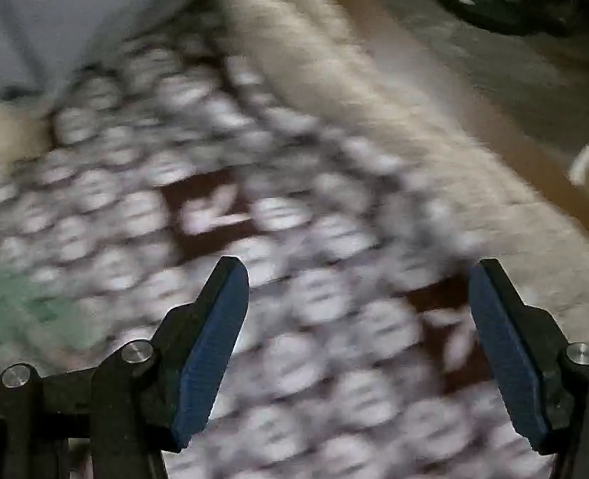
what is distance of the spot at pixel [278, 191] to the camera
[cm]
25.4
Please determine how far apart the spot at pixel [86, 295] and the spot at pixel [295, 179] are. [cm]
13.8
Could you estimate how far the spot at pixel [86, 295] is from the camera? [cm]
22.9
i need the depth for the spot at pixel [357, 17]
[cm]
31.0
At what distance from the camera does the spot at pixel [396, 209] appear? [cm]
21.4
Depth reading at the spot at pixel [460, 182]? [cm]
20.3
